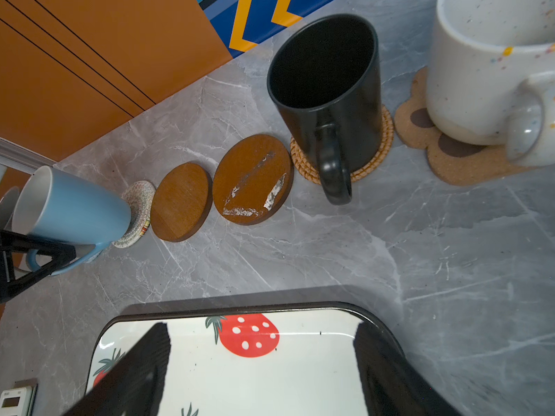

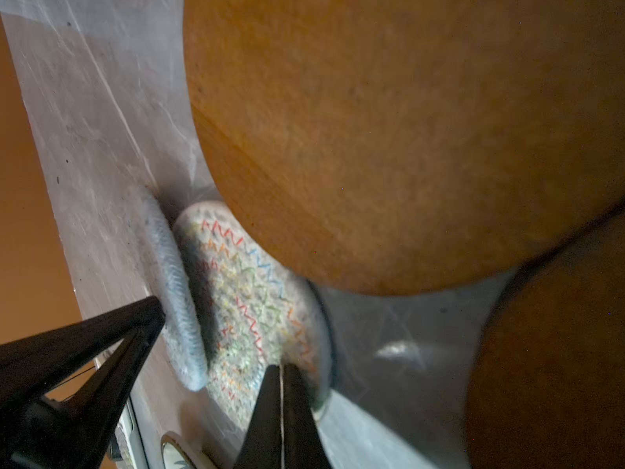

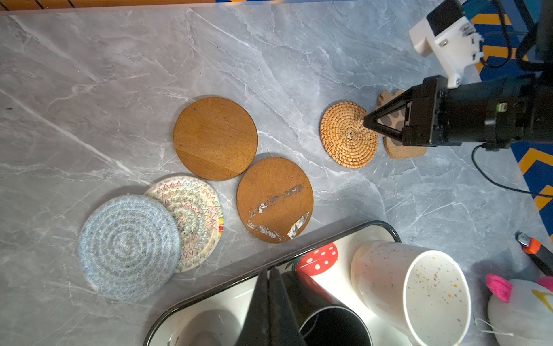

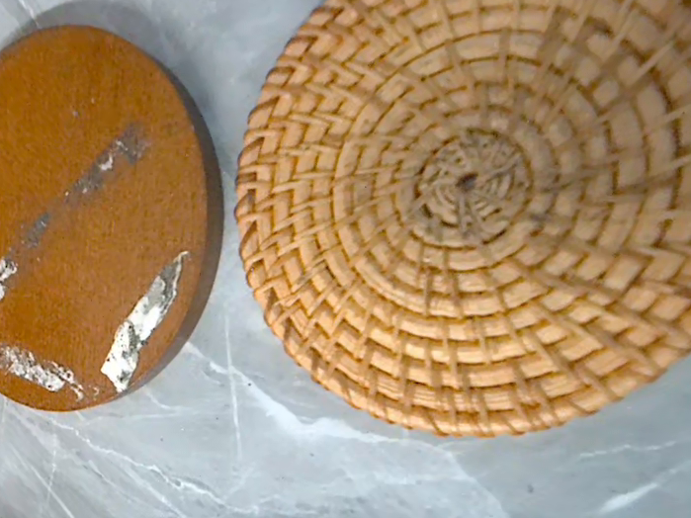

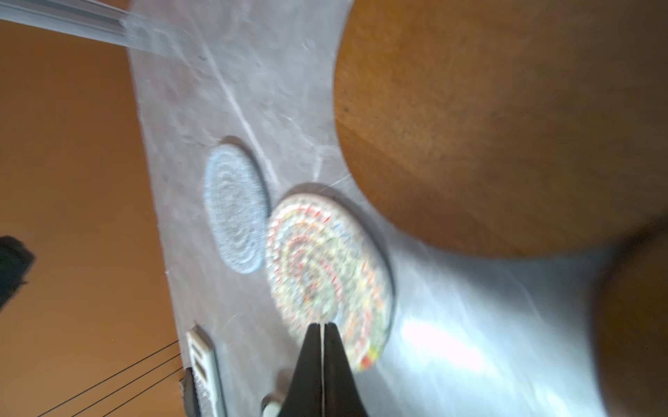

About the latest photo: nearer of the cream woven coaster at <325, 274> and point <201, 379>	the cream woven coaster at <325, 274>
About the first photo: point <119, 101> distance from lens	19 inches
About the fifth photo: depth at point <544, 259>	3 inches
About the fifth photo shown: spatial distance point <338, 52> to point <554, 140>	3 inches
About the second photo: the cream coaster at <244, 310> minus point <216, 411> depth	-2 inches
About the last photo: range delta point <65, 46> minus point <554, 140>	13 inches
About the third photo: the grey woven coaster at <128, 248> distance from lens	9 inches
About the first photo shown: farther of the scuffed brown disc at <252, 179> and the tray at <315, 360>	the scuffed brown disc
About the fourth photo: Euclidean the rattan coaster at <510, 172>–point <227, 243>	3 inches
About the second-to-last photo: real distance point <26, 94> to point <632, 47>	6 inches
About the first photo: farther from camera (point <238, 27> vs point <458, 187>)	point <238, 27>
